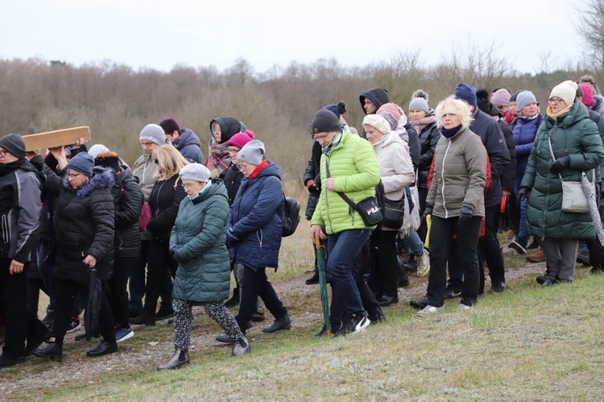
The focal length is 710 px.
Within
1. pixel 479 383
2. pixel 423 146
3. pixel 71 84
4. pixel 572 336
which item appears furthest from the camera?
pixel 71 84

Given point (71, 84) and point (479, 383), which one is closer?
point (479, 383)

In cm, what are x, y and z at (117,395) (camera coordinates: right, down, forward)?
(-147, 154, 561)

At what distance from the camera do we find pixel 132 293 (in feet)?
28.5

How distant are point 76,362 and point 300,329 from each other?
2.33 m

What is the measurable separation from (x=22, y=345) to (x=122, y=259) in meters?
1.29

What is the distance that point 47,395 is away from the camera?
20.1ft

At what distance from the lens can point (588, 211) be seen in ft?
24.9

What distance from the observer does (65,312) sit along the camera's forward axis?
7.06 m

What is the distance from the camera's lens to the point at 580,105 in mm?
7676

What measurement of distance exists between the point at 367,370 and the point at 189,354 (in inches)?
97.0

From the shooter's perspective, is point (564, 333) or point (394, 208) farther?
point (394, 208)

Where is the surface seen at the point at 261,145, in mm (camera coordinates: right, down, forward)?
(-415, -566, 7199)

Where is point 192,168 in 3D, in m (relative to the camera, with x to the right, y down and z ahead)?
(-1.01, -0.30, 6.52)

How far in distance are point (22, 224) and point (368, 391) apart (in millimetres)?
3951

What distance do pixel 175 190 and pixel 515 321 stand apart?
4.00 metres

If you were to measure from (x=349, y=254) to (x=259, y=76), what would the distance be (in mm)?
64890

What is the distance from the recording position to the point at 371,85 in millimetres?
32656

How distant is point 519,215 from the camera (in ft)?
36.2

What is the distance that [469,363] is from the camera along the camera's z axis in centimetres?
502

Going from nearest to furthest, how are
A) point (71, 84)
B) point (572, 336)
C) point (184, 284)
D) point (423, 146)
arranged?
point (572, 336), point (184, 284), point (423, 146), point (71, 84)

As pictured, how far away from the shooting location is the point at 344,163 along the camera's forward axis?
652 centimetres

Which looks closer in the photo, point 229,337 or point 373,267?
point 229,337
